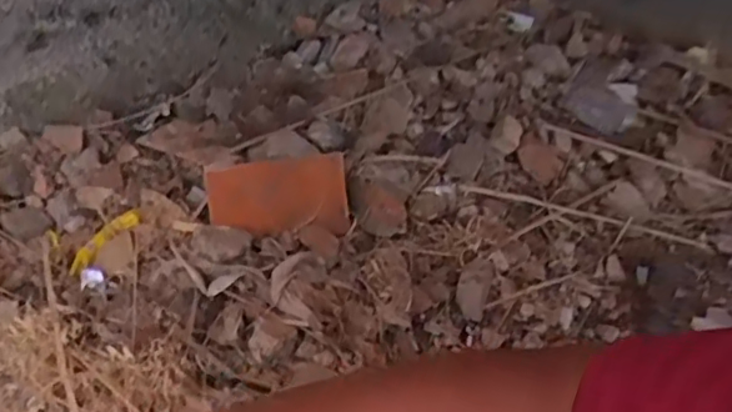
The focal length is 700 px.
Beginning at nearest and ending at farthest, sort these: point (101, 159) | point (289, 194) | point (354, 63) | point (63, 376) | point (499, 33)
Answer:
point (63, 376)
point (289, 194)
point (101, 159)
point (354, 63)
point (499, 33)

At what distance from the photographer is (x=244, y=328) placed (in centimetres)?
88.7

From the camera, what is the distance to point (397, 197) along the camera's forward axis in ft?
3.53

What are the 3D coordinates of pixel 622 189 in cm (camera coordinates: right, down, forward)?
(43.7, -2.9, 118.9)

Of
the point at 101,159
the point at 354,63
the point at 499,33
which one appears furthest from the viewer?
the point at 499,33

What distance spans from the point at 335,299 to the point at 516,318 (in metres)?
0.27

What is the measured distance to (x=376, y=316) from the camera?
953mm

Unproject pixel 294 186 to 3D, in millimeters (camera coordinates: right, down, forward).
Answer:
(-102, -28, 994)

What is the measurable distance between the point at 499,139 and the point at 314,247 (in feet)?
1.31

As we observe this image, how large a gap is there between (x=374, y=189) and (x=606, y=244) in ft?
1.32

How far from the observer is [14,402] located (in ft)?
2.59

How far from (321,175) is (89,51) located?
0.49m

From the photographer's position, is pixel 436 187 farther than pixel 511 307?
Yes

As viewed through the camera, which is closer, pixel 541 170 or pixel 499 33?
pixel 541 170

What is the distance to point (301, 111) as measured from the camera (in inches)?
49.92

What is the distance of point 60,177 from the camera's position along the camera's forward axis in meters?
1.09

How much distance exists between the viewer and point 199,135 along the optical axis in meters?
1.22

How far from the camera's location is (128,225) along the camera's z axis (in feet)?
3.33

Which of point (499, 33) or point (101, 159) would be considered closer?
point (101, 159)

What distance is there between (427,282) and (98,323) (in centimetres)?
45.1

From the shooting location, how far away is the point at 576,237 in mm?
1127

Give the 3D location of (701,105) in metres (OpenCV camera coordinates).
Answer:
(0.673, -0.202, 1.403)

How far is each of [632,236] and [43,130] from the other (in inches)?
38.86
